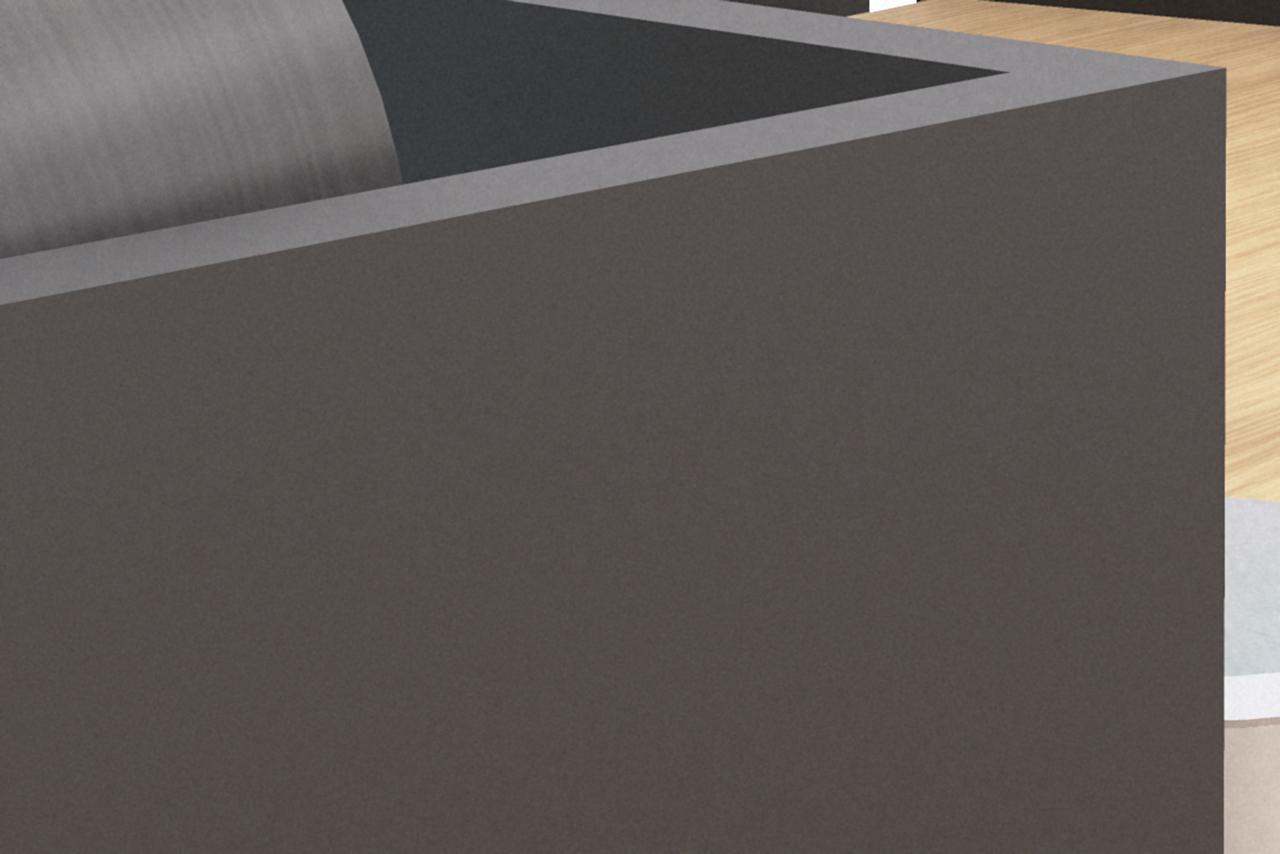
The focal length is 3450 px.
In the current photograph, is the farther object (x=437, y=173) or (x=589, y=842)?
(x=437, y=173)

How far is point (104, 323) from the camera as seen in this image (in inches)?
9.79

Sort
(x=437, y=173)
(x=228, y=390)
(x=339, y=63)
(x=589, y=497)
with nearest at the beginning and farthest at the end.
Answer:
(x=228, y=390), (x=589, y=497), (x=339, y=63), (x=437, y=173)

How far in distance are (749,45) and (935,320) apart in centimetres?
5.9

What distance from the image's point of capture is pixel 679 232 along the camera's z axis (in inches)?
11.05

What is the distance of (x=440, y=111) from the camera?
0.395 m

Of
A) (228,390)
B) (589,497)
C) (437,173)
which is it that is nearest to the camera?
(228,390)

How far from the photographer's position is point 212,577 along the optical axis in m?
0.258

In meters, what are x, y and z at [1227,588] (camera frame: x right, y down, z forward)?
(0.075, 0.021, 0.442)

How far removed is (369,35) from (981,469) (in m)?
0.124

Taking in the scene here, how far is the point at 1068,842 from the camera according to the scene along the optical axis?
32.4 centimetres

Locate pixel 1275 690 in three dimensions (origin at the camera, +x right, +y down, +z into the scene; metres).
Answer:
(0.075, 0.031, 0.409)

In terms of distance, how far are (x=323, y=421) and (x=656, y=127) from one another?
0.110 metres

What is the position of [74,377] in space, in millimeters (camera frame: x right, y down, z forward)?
(-41, -4, 248)

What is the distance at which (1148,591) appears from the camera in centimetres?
32.5

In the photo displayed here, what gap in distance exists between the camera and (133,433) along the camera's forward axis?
0.252 m

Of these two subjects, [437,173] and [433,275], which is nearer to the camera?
[433,275]

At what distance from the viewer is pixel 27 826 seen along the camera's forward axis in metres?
0.252

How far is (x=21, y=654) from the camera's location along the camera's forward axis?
24.9cm

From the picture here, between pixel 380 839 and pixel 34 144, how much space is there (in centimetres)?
6.5

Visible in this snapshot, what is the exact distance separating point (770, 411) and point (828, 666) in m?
0.025

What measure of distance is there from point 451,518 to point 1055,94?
0.073 meters
